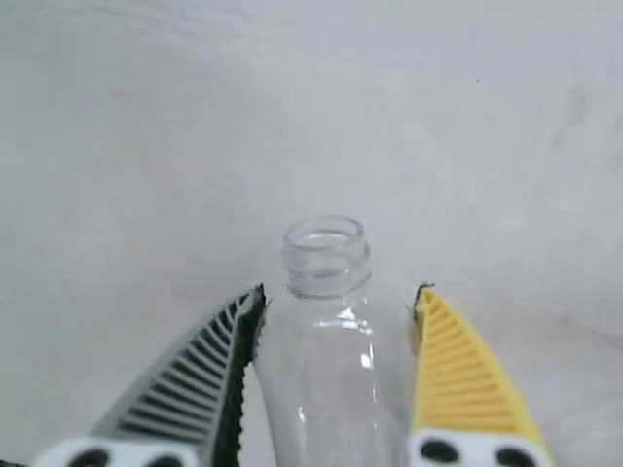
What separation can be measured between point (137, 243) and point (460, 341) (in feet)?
0.60

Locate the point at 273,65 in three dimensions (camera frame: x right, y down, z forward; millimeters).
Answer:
(-18, -78, 203)

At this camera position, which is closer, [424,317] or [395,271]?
[424,317]

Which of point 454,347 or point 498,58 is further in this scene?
point 498,58

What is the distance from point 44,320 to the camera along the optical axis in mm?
252

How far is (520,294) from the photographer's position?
0.22 m

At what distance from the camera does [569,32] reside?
18.7 cm

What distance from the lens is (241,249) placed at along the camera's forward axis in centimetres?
22.8

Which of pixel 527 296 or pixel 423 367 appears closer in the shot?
pixel 423 367

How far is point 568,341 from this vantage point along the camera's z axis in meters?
0.22

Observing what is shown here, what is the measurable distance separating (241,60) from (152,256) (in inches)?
4.34

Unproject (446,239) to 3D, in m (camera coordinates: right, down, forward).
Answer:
(0.066, 0.002, 0.216)

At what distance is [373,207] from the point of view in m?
0.21

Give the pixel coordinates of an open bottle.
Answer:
(331, 349)

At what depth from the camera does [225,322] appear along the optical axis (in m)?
0.11

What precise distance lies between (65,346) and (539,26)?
0.29 metres

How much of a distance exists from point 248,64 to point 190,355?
0.15 meters

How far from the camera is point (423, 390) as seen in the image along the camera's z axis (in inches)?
3.60
